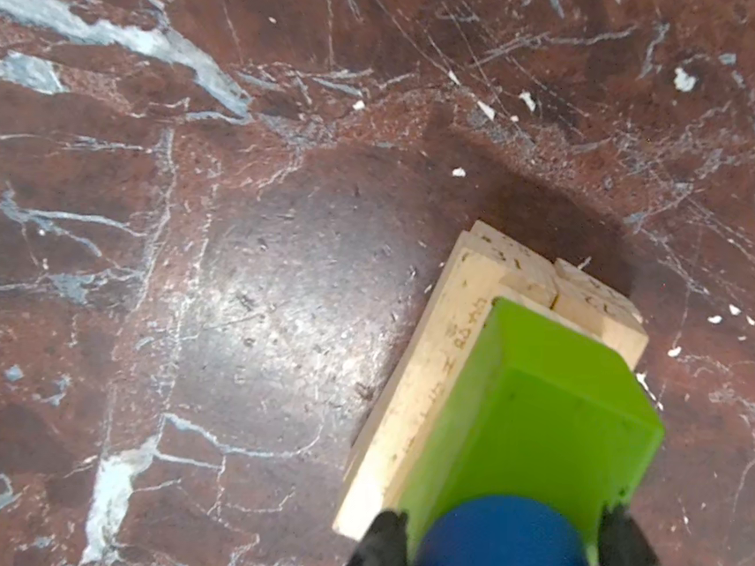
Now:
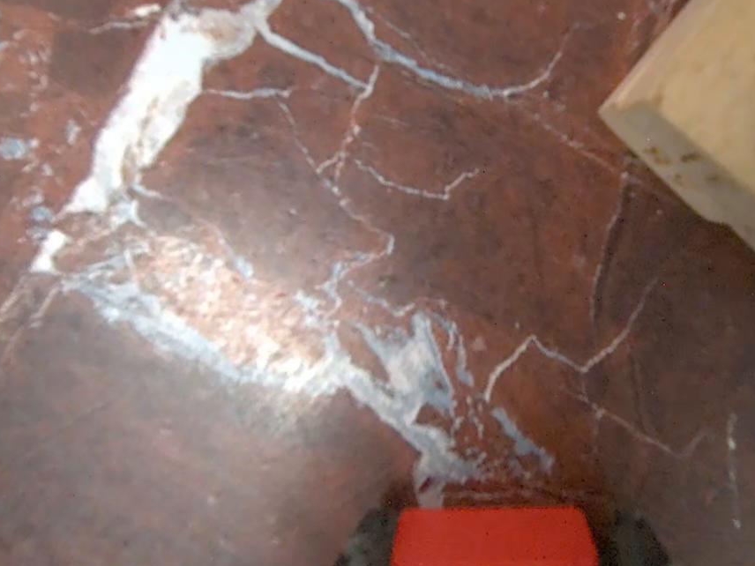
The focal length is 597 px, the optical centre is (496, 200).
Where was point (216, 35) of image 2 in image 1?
[132, 462]
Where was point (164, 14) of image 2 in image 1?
[100, 459]
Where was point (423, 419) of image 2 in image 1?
out of view
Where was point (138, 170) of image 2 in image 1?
[112, 536]
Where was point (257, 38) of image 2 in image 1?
[154, 458]
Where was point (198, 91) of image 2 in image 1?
[132, 491]
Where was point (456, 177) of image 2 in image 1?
[283, 498]
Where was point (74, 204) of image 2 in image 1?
[84, 559]
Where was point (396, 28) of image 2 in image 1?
[229, 435]
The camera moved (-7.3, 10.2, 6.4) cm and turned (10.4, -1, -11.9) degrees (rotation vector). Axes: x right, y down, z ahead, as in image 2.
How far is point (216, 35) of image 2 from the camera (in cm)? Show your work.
Same point in image 1: (132, 462)
Lens distortion: small, but non-square pixels can throw off triangulation
Estimated depth ≈ 9.5 cm
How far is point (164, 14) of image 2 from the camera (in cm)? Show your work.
Same point in image 1: (100, 459)
Lens distortion: small, but non-square pixels can throw off triangulation
Estimated depth ≈ 9.5 cm
